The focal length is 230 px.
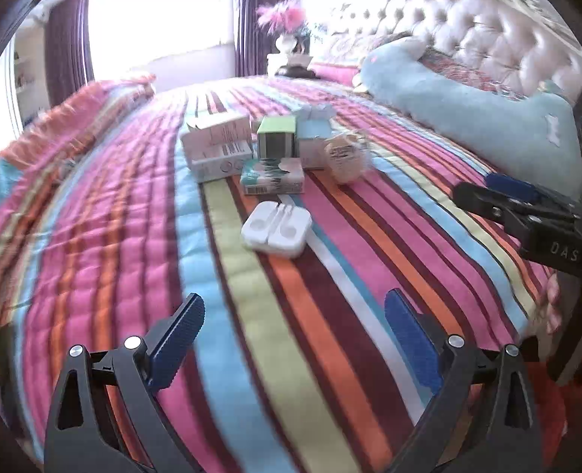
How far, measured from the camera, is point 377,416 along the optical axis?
0.109 meters

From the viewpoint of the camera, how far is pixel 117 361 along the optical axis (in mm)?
53

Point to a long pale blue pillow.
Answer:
(477, 113)

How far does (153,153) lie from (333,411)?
45.4cm

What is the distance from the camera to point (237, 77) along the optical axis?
2.104 m

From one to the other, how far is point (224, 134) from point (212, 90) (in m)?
0.788

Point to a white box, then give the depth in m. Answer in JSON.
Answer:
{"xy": [216, 149], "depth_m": 0.280}

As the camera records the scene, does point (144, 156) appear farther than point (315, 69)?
No

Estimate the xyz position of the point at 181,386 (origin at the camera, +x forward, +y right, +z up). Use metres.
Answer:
(0.116, -0.073, -0.100)

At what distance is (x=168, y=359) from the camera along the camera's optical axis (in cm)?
7.0

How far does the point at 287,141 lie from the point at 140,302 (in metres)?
0.235

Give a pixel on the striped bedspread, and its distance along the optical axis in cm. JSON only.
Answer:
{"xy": [117, 230], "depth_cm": 21.5}

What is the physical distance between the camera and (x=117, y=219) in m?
0.229

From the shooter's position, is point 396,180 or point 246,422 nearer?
point 246,422

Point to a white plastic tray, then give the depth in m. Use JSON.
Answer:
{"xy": [276, 230], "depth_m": 0.205}

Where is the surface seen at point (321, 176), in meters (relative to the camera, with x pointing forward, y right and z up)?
(0.287, 0.039, 0.077)

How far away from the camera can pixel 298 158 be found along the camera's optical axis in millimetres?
275

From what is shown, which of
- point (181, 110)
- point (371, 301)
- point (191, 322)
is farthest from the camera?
point (181, 110)

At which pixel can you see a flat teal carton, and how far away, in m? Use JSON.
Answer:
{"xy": [273, 176], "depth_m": 0.245}

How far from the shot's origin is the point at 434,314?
15.2 cm

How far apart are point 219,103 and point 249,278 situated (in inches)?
25.60

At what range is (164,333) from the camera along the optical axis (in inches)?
2.92

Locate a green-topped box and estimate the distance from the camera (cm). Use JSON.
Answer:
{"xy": [276, 137], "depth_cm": 26.1}
